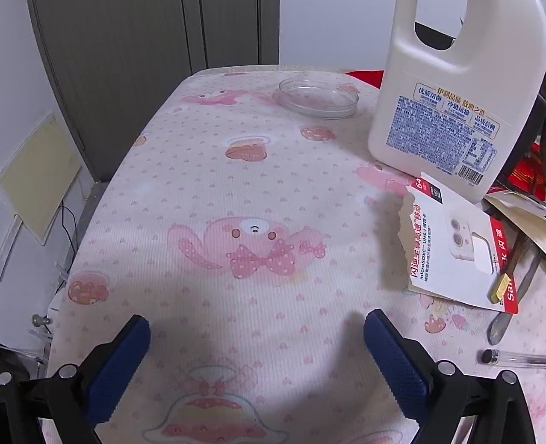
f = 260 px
Query: Depth estimate for the surface at (271, 204), please. (in cm) Round it. Reply in plain English.
Result: In this image, the depth of the surface at (271, 204) is roughly 16 cm.
Query: Distance of the surface at (467, 344) from camera < 20 cm? Reply YES or NO.
Result: YES
Query: Is the surface at (447, 258) more distant from the camera than 7 cm? Reply YES or NO.
Result: YES
Query: Judge whether the surface at (334, 415) lies more than 16 cm away from the camera. Reply YES or NO.
Result: NO
Query: Estimate the camera's range to the surface at (424, 318). (in cm) Round it. Reply in plain English.
Result: The surface at (424, 318) lies at roughly 12 cm from the camera.
Query: how far away is the surface at (467, 344) from the surface at (356, 60)
(in cm) Round it. Reply in plain English.
Result: A straight line from the surface at (356, 60) to the surface at (467, 344) would be 94 cm long.
Query: What's the distance from my viewpoint to the surface at (103, 222)? (in cm) Round it. Reply in plain English.
Result: The estimated depth of the surface at (103, 222) from the camera is 15 cm.
Query: How far away from the viewer does the surface at (356, 60) sit? (in cm) Round it. Reply in plain English.
Result: From the viewpoint of this photo, the surface at (356, 60) is 77 cm away.
